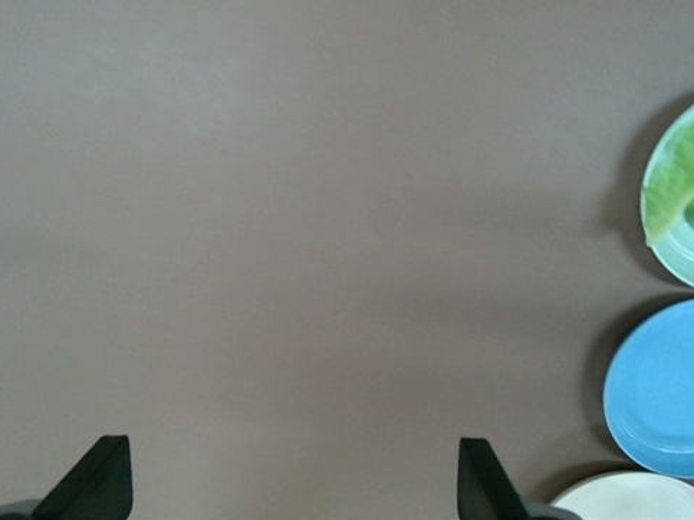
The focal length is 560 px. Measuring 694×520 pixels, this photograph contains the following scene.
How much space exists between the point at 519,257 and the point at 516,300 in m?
0.045

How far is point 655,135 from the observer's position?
0.542 metres

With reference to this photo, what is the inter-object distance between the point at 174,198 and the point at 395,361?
0.927 ft

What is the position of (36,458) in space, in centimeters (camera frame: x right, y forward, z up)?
(-35.3, 61.8, -22.7)

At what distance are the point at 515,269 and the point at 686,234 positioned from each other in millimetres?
167

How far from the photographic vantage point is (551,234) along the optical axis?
0.561m

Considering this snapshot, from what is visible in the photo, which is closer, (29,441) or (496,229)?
(496,229)

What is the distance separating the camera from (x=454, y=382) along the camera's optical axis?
59.6 cm

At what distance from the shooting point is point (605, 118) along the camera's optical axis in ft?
1.764

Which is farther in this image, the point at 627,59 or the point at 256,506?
the point at 256,506

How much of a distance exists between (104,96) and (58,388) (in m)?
0.318

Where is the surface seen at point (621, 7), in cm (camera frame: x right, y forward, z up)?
(25.2, 51.5, 23.2)

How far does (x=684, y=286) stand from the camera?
0.573 metres

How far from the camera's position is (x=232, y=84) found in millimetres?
529

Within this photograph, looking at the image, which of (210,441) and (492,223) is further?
(210,441)

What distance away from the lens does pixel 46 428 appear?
610 mm

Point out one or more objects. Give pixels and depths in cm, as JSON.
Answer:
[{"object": "beige plate", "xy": [651, 500], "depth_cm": 61.4}]

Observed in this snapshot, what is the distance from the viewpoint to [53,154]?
0.543 meters
